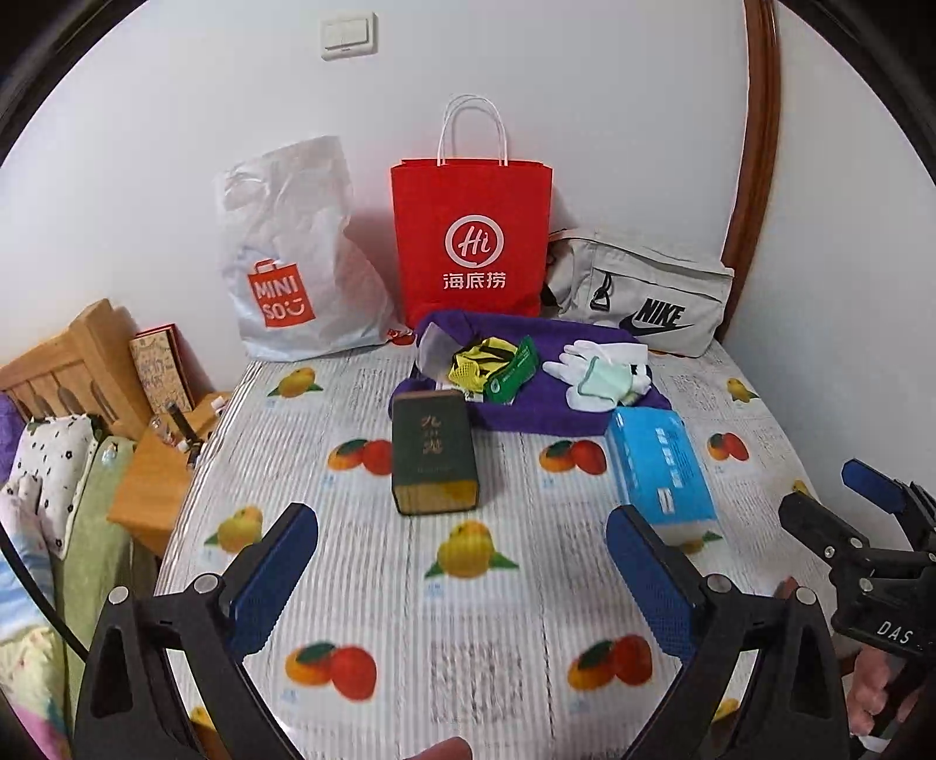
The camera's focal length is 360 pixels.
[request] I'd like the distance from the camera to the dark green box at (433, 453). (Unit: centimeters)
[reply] 33.2 centimeters
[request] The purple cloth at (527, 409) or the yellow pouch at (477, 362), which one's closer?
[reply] The purple cloth
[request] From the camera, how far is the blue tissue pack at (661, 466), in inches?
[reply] 12.7 inches
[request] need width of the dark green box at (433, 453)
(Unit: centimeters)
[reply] 7.6 centimeters
